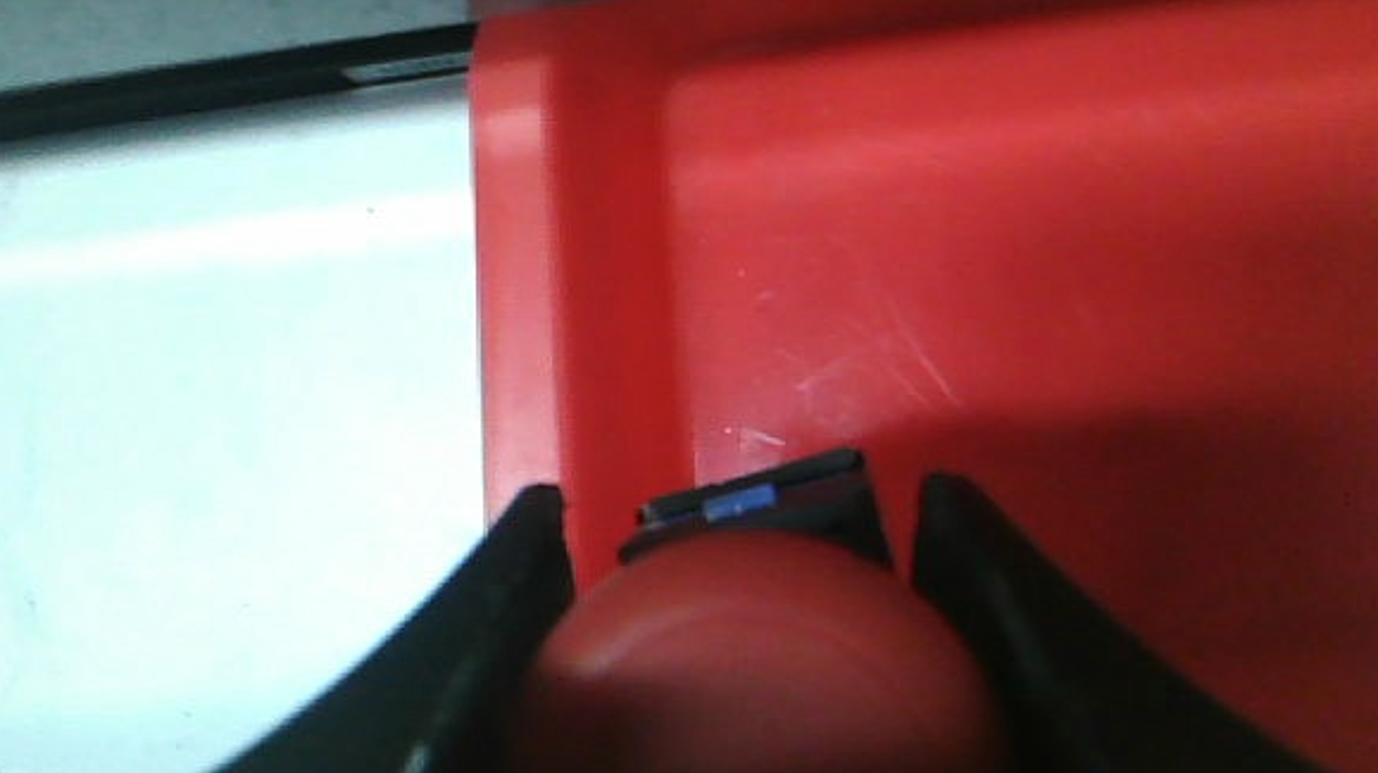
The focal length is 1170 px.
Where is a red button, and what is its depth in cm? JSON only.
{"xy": [758, 686], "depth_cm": 8.1}
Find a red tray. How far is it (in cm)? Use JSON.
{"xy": [1057, 231], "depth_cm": 19.3}
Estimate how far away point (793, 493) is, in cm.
11.7
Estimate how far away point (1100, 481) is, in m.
0.185
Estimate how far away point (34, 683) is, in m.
0.210
